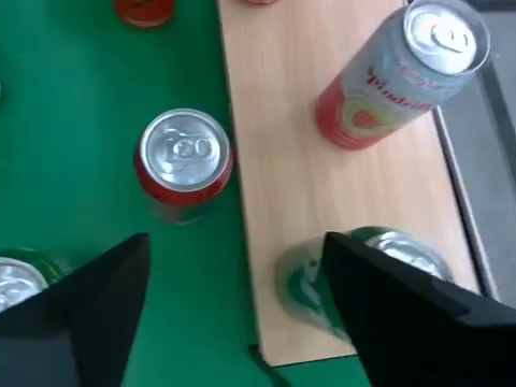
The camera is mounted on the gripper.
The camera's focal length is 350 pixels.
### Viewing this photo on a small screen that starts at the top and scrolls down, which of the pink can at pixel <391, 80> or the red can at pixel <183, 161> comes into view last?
the red can

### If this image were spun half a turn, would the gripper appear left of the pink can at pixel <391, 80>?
no

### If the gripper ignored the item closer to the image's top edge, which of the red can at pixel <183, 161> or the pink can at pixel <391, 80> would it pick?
the red can

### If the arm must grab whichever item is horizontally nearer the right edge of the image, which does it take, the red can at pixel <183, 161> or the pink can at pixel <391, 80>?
the pink can

